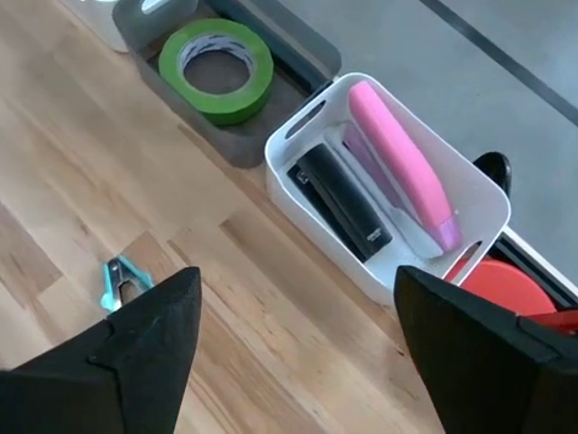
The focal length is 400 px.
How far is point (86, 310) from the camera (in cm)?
35.6
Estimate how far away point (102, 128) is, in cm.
41.5
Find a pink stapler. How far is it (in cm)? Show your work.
Position in the image: (377, 141)
Edge pixels: (349, 94), (448, 251)
Apparent size = sqrt((448 - 349)^2 + (251 - 94)^2) = 186 px
True size: about 17.0 cm
Distance = focal length * true size / apparent size = 400 * 17.0 / 186 = 36.6 cm
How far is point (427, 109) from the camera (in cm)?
150.4
